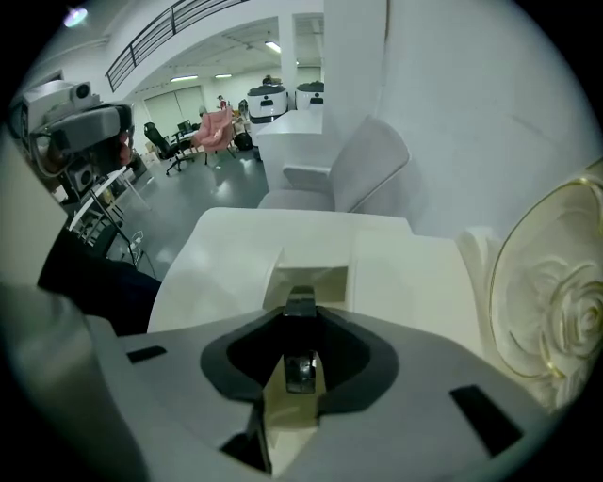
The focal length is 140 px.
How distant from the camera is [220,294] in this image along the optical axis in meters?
0.180

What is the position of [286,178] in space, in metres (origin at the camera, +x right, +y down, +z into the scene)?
(-0.089, -0.388, 0.866)

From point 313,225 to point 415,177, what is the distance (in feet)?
0.961

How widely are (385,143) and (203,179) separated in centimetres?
260.7

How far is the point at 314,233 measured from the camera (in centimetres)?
24.6

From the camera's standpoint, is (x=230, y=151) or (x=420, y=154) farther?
(x=230, y=151)

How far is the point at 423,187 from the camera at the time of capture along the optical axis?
256 mm

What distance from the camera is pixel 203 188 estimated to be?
1.832 metres

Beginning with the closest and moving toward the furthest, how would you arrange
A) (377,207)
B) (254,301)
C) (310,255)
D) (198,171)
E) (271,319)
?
(271,319), (254,301), (310,255), (377,207), (198,171)

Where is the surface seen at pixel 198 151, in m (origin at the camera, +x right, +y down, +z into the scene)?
(-2.517, -2.166, 2.716)

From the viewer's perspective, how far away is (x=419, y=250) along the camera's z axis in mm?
136

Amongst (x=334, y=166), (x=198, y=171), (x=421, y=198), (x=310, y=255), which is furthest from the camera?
(x=198, y=171)

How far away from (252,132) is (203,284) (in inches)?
93.53

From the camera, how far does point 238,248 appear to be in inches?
8.90

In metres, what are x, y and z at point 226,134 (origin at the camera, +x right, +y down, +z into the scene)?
(-1.349, -1.911, 2.067)

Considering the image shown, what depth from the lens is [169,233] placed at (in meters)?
1.358

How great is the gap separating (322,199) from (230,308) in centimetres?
77.1

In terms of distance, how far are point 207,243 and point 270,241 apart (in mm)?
118

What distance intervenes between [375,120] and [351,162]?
0.190m

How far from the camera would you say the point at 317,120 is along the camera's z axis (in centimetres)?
84.1

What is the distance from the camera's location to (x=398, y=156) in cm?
24.4

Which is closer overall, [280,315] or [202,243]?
[280,315]

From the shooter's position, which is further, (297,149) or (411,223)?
(297,149)
